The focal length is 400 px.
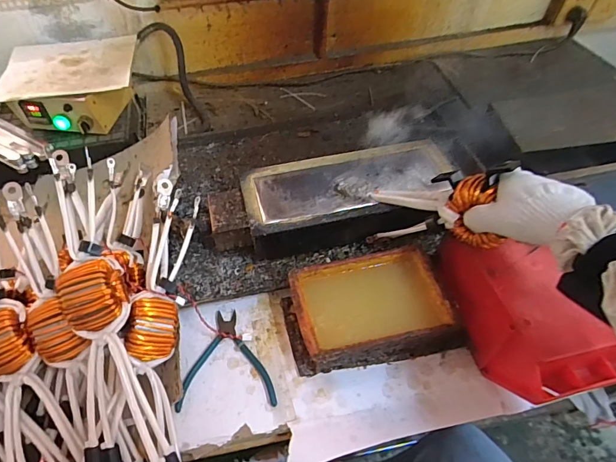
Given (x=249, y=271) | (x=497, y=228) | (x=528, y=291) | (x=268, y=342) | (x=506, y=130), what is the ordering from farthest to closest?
(x=506, y=130) → (x=249, y=271) → (x=268, y=342) → (x=528, y=291) → (x=497, y=228)

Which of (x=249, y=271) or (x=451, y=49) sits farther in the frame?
(x=451, y=49)

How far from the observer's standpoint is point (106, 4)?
83.6 centimetres

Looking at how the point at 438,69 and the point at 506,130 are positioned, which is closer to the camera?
the point at 506,130

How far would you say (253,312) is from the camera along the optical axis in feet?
1.989

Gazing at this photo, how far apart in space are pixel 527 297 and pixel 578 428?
1.224m

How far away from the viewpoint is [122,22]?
865 millimetres

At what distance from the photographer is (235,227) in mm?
614

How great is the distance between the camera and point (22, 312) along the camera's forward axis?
1.618ft

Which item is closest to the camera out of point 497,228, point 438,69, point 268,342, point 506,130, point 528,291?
point 497,228

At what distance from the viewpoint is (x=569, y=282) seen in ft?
1.391

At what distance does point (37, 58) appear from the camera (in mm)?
803

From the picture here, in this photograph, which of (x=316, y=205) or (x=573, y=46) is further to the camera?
(x=573, y=46)

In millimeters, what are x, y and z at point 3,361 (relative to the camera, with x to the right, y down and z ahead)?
(-373, 160, 468)

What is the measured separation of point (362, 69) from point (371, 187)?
22.18 inches

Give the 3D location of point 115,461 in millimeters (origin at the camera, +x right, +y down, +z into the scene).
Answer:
(-223, 267, 452)

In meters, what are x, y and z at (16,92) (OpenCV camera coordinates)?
(-0.544, -0.259, 0.716)

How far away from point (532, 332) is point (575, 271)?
3.88 inches

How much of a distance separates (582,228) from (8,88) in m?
0.936

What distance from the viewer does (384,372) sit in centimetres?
55.4

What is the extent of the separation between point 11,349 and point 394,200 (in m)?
0.547

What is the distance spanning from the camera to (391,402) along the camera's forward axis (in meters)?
0.529

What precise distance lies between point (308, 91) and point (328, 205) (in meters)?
0.490
